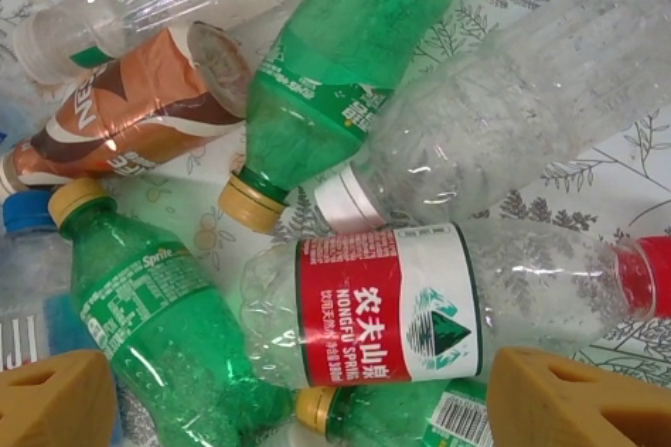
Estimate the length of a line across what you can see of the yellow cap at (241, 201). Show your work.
Real size ≈ 2.9 cm
Opposite edges: (222, 190), (276, 221)
Size in pixels = √((276 − 222)² + (221 − 190)²) = 62 px
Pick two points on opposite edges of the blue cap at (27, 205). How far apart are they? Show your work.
Real size ≈ 2.0 cm
Opposite edges: (27, 191), (29, 227)
Size in pixels = √((29 − 27)² + (227 − 191)²) = 36 px
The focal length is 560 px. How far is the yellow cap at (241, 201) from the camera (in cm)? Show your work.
Depth = focal length × real size ÷ size in pixels = 560 × 2.9 ÷ 62 = 26.2 cm
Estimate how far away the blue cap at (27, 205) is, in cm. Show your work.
Depth = focal length × real size ÷ size in pixels = 560 × 2.0 ÷ 36 = 31.1 cm
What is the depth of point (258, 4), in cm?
28.4
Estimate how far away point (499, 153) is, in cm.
21.5
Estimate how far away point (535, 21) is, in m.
0.22
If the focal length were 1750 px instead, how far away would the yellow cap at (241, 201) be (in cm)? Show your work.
Depth = focal length × real size ÷ size in pixels = 1750 × 2.9 ÷ 62 = 81.9 cm
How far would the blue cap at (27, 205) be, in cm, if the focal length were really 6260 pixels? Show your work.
Depth = focal length × real size ÷ size in pixels = 6260 × 2.0 ÷ 36 = 347.8 cm
